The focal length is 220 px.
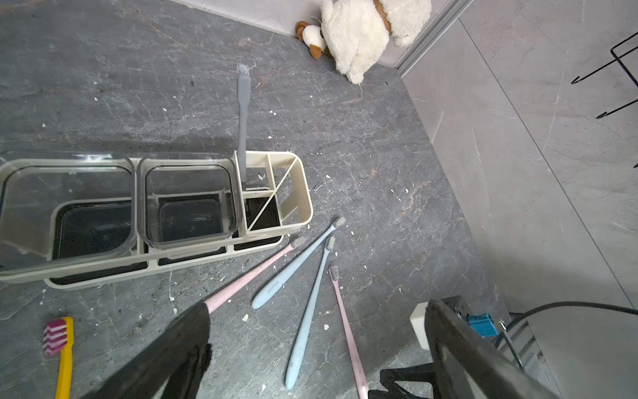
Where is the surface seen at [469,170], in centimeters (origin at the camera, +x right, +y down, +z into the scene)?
(41.9, -5.3, 62.1)

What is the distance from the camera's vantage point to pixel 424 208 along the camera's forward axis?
51.6 cm

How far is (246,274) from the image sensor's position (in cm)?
28.7

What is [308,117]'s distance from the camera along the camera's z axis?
1.481 feet

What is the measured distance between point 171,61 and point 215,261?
30.4 centimetres

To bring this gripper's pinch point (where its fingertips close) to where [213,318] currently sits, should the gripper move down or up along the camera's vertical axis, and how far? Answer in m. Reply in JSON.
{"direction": "down", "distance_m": 0.087}

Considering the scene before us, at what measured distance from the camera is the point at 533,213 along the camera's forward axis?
1.691 feet

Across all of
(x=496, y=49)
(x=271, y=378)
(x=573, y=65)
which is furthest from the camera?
(x=496, y=49)

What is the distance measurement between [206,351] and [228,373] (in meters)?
0.20

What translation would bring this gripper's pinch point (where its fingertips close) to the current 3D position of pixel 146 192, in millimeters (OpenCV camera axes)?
(-145, -50, 92)

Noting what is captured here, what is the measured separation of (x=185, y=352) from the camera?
0.261ft

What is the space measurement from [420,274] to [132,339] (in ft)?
1.43

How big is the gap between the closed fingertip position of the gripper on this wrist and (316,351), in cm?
25.0

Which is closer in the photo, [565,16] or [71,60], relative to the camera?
[71,60]

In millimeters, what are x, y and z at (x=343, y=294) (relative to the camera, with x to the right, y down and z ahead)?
(38, 149, 343)

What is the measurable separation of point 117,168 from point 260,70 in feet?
1.07

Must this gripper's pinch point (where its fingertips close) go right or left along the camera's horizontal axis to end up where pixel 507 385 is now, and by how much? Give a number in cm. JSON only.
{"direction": "right", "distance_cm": 4.8}

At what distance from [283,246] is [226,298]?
96 millimetres

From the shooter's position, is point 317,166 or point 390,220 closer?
point 317,166

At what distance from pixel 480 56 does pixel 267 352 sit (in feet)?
2.51

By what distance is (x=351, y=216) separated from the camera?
407 millimetres

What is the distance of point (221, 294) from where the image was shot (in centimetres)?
26.4

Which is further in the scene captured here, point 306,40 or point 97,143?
point 306,40

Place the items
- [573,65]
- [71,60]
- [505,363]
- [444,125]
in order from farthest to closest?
1. [444,125]
2. [573,65]
3. [71,60]
4. [505,363]

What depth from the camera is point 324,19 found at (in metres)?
0.48

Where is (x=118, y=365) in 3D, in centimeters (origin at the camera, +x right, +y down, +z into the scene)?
(-18.8, 15.4, 21.0)

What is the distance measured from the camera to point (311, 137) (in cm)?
43.4
